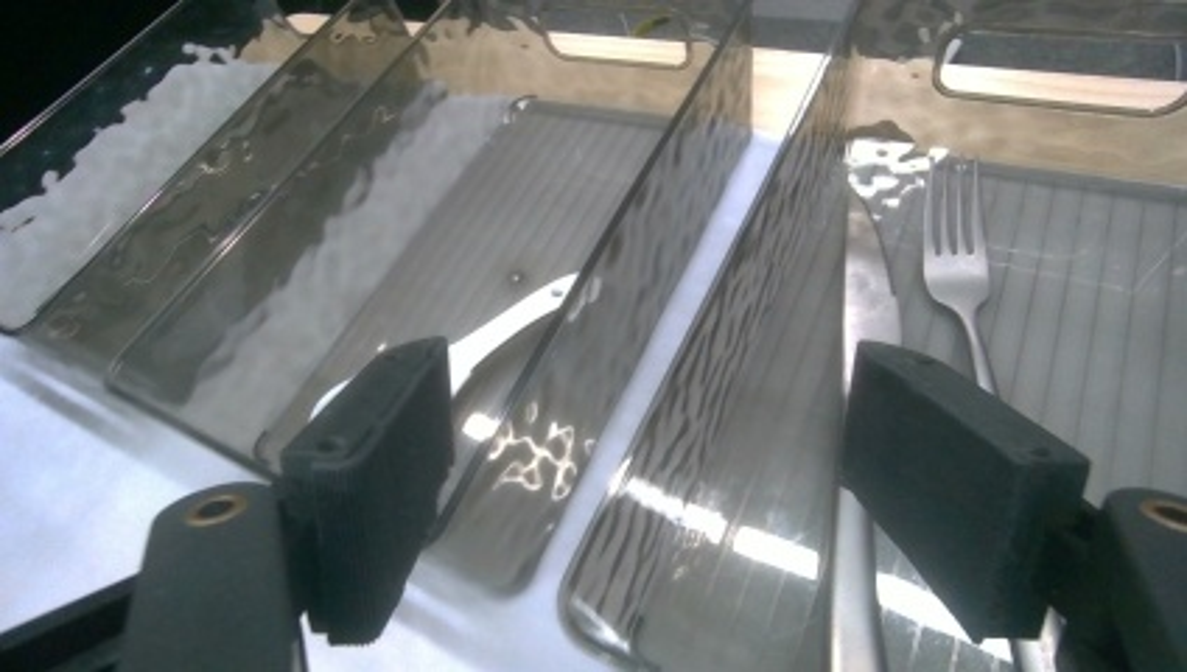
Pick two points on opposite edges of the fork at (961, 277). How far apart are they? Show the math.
Real size ≈ 2.4 cm
Endpoints: (925, 279), (986, 276)
Apparent size = √((986 - 925)² + (279 - 276)²) = 61 px
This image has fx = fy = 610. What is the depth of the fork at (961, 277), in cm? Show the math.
Depth = focal length · real size / apparent size = 610 · 2.4 / 61 = 24.0 cm
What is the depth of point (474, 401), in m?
0.264
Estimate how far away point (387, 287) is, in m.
0.313
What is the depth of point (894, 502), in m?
0.088
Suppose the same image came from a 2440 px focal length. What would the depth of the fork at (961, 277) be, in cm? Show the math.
Depth = focal length · real size / apparent size = 2440 · 2.4 / 61 = 96.0 cm
